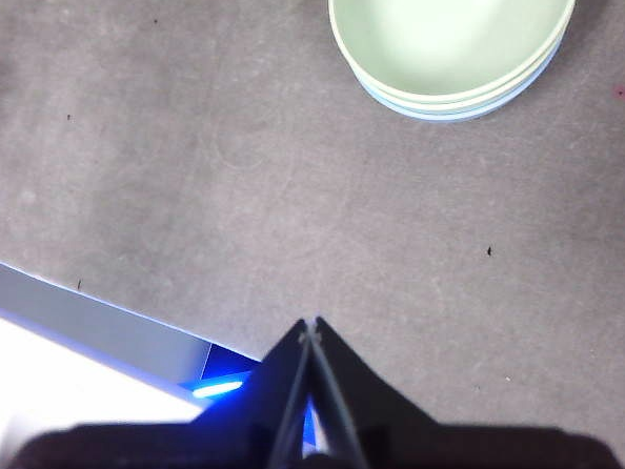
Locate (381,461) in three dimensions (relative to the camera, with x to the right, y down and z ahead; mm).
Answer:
(9, 30, 62)

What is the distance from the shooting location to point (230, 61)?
1.325 ft

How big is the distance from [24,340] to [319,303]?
28.4 centimetres

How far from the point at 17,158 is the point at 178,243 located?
0.201m

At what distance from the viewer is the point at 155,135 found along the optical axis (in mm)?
420

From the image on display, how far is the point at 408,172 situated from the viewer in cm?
35.4

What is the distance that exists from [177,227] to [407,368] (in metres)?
0.221

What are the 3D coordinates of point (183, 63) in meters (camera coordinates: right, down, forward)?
(-0.113, -0.149, 0.417)

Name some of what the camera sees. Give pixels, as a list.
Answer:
- blue light (220,389)

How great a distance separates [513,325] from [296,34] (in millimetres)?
279

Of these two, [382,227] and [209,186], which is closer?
[382,227]

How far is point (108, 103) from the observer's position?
43.9cm

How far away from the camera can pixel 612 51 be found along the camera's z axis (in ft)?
1.048

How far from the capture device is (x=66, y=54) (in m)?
0.458

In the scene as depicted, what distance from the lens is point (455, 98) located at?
0.272 meters

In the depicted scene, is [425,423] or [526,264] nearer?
[425,423]

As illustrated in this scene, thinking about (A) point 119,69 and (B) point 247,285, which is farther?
(A) point 119,69

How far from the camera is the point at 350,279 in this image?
14.20 inches
